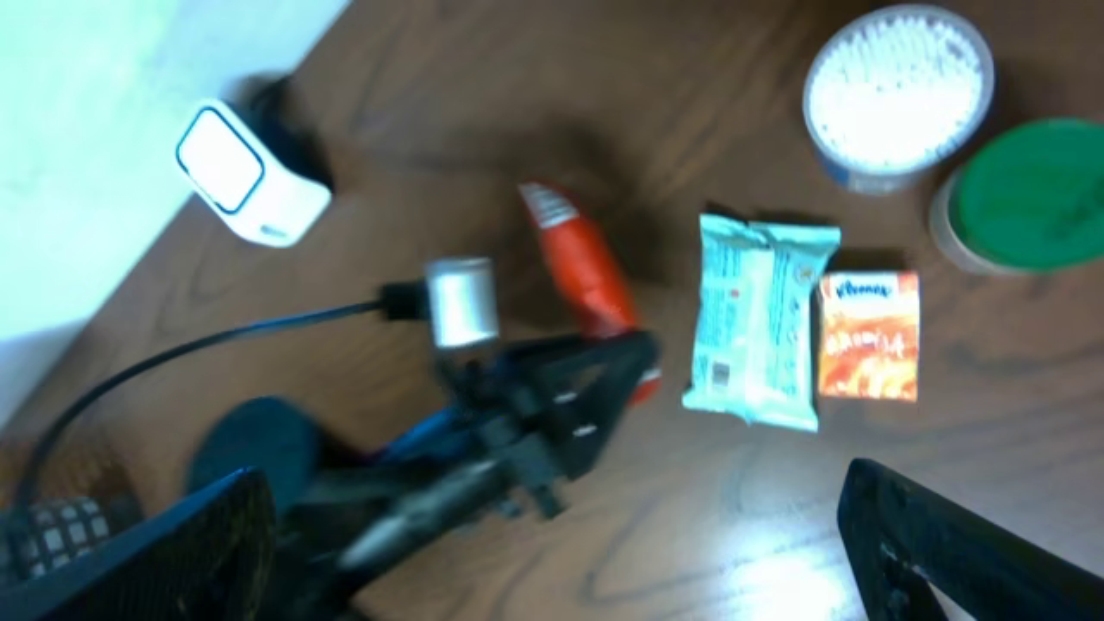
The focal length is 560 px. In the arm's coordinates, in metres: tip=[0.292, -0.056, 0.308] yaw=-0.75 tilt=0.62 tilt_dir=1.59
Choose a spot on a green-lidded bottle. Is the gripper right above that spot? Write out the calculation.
Green-lidded bottle: at (1018, 207)
Where the gripper would land: (754, 365)
Offset right in the image ≈ 0.120 m
Offset up in the image ≈ 0.082 m
Image right, in the arm's axes = (cos(yaw), sin(yaw)) = (cos(-0.75), sin(-0.75)) = (0.732, -0.682)
Image up, in the arm's axes = (-sin(yaw), cos(yaw)) = (0.682, 0.732)
Move = offset right × image right + offset up × image up = 0.120 × (0.732, -0.682) + 0.082 × (0.682, 0.732) = (0.144, -0.022) m
Target = tip + move = (0.292, -0.056) + (0.144, -0.022) = (0.436, -0.078) m
Length of the move = √(0.144² + (-0.022)²) = 0.146 m
Lined up (within 0.02 m)? 0.146 ≥ 0.02, so no
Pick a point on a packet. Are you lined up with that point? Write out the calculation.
Packet: at (765, 259)
Where the gripper would land: (754, 365)
Offset right in the image ≈ 0.007 m
Offset up in the image ≈ 0.068 m
Image right, in the arm's axes = (cos(yaw), sin(yaw)) = (cos(-0.75), sin(-0.75)) = (0.732, -0.682)
Image up, in the arm's axes = (-sin(yaw), cos(yaw)) = (0.682, 0.732)
Move = offset right × image right + offset up × image up = 0.007 × (0.732, -0.682) + 0.068 × (0.682, 0.732) = (0.052, 0.045) m
Target = tip + move = (0.292, -0.056) + (0.052, 0.045) = (0.344, -0.011) m
Length of the move = √(0.052² + 0.045²) = 0.069 m
Lined up (within 0.02 m)? 0.069 ≥ 0.02, so no
